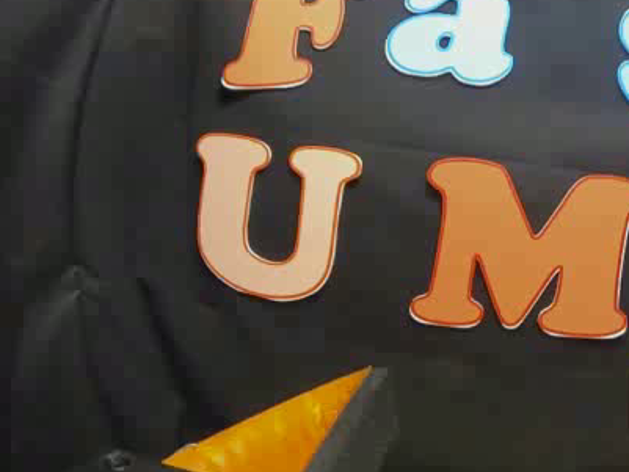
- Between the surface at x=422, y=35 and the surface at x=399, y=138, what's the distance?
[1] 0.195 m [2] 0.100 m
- [1] 0.195 m
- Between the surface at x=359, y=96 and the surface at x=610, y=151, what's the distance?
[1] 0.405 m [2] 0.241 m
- [1] 0.405 m
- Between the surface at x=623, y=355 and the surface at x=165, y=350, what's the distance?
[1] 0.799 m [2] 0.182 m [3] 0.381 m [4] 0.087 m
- [1] 0.799 m
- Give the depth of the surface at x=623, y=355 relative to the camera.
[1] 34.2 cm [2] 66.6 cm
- [2] 66.6 cm
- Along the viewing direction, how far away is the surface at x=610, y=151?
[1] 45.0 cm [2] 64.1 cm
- [2] 64.1 cm
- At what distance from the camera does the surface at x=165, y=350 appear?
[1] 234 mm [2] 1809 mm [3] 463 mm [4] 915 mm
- [4] 915 mm
